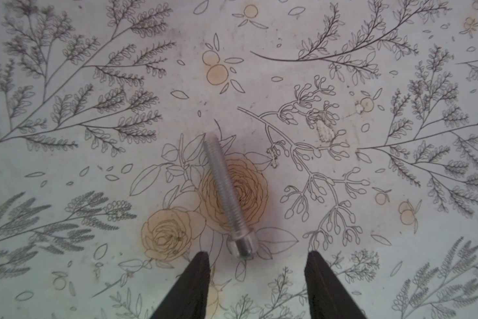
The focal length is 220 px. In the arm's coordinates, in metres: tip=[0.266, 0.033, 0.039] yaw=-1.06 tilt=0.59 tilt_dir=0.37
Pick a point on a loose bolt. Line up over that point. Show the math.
Loose bolt: at (224, 193)
Where the gripper would land: (252, 249)
Gap right in the picture ≈ -0.014 m
Gap up in the picture ≈ 0.026 m
Picture right, in the arm's axes = (cos(yaw), sin(yaw)) = (cos(-1.06), sin(-1.06)) = (0.489, -0.872)
Picture up, in the arm's axes = (-sin(yaw), cos(yaw)) = (0.872, 0.489)
Move = gap right × picture right + gap up × picture up = -0.014 × (0.489, -0.872) + 0.026 × (0.872, 0.489) = (0.016, 0.025) m
Target = tip + move = (0.266, 0.033) + (0.016, 0.025) = (0.282, 0.058) m
Length of the move = √(0.016² + 0.025²) = 0.030 m
Lined up already (within 0.02 m)? 0.030 ≥ 0.02, so no
